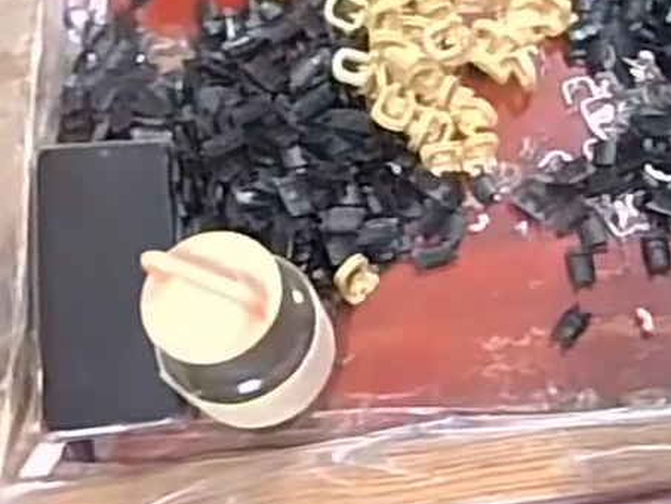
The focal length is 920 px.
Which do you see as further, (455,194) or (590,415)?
(455,194)

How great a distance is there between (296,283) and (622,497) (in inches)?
7.52

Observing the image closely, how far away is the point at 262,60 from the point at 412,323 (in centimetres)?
17.9

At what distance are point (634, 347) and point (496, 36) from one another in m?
0.202

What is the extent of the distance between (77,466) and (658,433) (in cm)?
29.8

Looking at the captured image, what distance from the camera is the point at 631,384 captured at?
0.466m

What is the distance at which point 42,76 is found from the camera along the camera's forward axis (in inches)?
22.63

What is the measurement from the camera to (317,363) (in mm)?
457

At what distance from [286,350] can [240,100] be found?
0.543 ft

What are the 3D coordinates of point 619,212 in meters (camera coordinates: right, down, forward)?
(0.160, -0.022, 0.500)

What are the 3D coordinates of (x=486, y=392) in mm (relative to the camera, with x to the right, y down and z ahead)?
(80, 74, 478)

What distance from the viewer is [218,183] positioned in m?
0.519

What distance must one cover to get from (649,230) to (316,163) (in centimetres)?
19.0

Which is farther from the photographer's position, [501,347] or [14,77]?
[14,77]

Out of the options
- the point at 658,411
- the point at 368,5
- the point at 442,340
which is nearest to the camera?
the point at 658,411

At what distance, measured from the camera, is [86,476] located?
48.7 centimetres

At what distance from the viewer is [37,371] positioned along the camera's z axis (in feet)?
1.662

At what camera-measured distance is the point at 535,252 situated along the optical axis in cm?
50.4

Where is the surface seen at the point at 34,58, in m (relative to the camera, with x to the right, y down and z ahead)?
(-0.175, -0.114, 0.577)

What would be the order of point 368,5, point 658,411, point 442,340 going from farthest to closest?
1. point 368,5
2. point 442,340
3. point 658,411

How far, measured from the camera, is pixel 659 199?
497mm

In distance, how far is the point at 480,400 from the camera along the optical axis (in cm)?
47.7

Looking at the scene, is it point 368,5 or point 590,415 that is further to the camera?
point 368,5
